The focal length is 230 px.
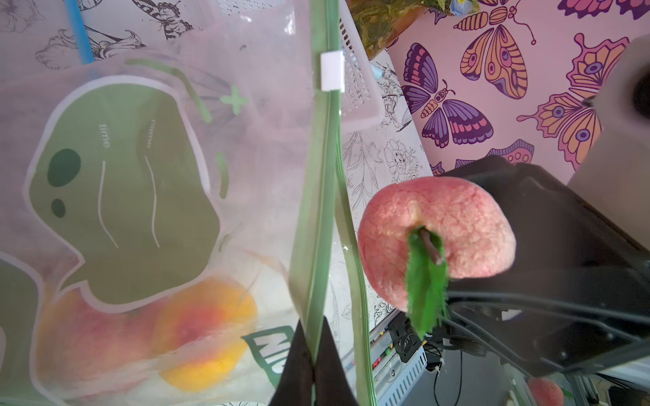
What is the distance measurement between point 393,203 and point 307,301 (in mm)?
61

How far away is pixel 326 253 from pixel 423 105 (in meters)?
0.706

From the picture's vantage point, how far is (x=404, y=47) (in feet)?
2.180

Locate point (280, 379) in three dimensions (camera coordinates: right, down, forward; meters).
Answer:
(-0.010, 0.048, 0.064)

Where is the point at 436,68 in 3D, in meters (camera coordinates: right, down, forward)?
(0.330, -0.330, 0.613)

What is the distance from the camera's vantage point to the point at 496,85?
1.736 ft

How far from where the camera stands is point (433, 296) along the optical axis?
0.306 feet

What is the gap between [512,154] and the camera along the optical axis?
0.538 metres

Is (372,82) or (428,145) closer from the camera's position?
(372,82)

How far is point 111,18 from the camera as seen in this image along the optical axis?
300 millimetres

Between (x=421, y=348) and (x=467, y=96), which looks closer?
(x=421, y=348)

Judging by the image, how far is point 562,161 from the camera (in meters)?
0.476

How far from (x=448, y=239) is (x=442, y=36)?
2.265 ft

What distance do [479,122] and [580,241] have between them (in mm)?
584

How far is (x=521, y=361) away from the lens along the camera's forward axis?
0.110 meters

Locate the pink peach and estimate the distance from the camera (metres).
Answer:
[436,228], 0.102 metres

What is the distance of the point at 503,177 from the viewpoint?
14.1 cm

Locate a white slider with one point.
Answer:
(332, 70)

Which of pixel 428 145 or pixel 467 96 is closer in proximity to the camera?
pixel 467 96

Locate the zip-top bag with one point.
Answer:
(140, 168)
